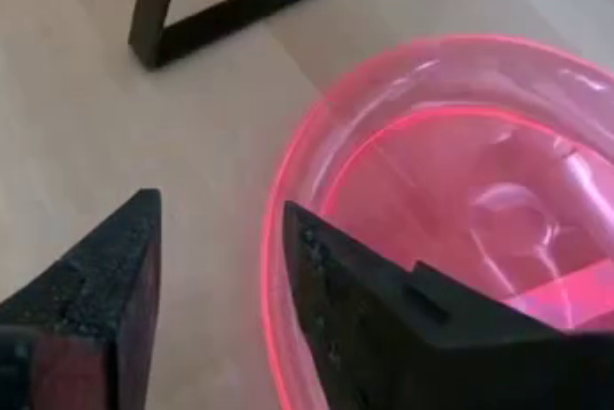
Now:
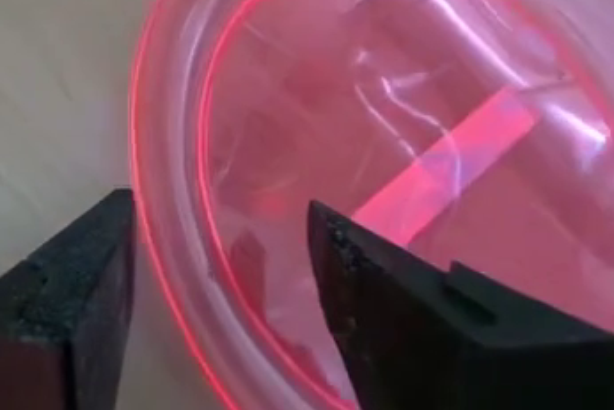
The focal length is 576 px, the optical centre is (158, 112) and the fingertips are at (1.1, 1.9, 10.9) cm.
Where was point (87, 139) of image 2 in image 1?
[241, 216]
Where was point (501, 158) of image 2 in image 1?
[600, 318]
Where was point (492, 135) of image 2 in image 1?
[591, 297]
